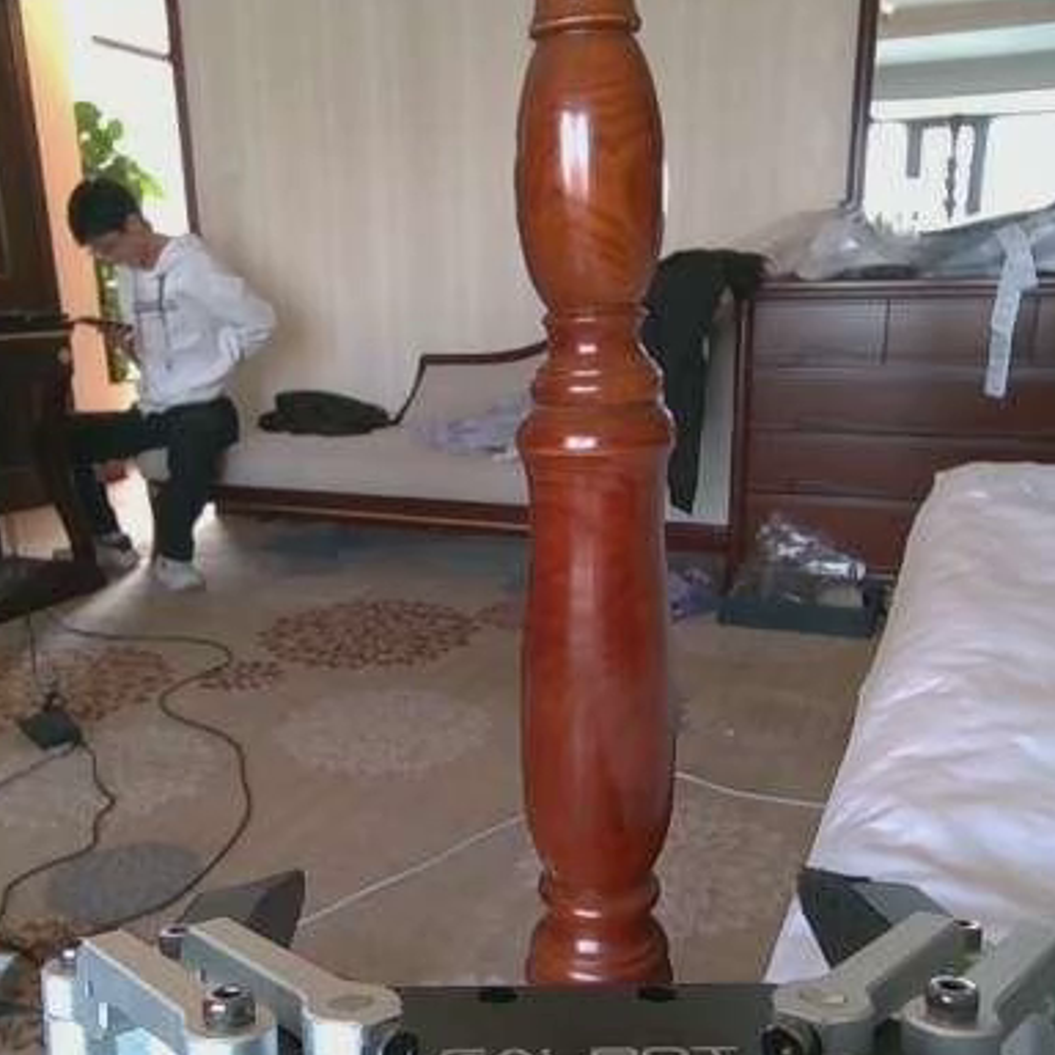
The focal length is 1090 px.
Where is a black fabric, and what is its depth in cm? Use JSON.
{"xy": [300, 410], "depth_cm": 390.4}
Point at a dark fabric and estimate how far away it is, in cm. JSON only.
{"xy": [196, 435], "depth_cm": 344.4}
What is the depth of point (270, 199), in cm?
398.1
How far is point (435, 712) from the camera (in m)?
2.412
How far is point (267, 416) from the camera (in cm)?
399.3
